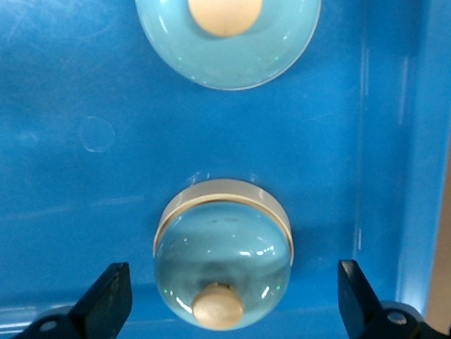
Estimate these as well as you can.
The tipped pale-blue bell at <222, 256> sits 1.3 in from the gripper's fingertips.
